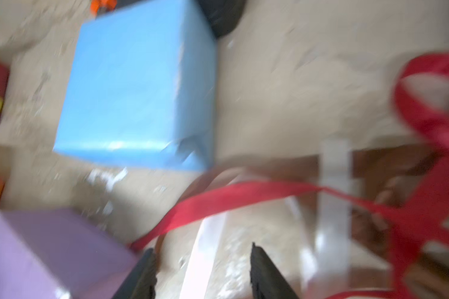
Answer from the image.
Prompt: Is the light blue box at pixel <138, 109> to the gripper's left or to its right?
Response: To line up with the light blue box at pixel <138, 109>, the gripper must shift left.

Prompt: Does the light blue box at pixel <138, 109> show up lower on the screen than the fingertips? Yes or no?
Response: No.

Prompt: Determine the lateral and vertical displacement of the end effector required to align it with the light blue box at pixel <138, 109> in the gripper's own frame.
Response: Aligning the claw with the light blue box at pixel <138, 109> in the gripper's own frame takes 51 mm left and 40 mm up.

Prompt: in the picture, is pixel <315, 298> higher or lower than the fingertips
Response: Pixel <315, 298> is lower in the picture.

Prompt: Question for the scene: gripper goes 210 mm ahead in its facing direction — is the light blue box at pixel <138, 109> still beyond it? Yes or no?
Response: No

